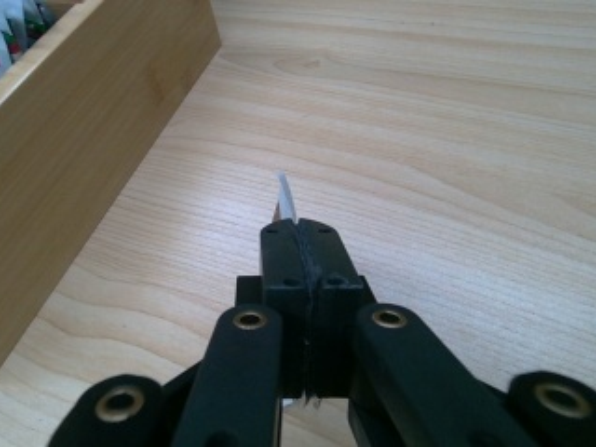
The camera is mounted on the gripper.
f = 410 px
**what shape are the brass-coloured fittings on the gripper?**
they're round, like little rings.

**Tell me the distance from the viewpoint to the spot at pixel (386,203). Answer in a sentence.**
I'd say 7.3 inches.

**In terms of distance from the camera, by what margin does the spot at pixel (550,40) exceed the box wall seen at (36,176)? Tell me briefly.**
Around 3.1 inches, I think.

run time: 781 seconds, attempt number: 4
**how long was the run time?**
the run time was 781 seconds.

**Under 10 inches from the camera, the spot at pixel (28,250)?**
Yes.

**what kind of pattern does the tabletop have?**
wavy wood grain lines

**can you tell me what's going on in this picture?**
a black gripper with its jaws closed is over a pale wooden surface, with a thin whitish piece poking out from between the tips. on the left is the side of a wooden box, with some small packets just visible inside it.

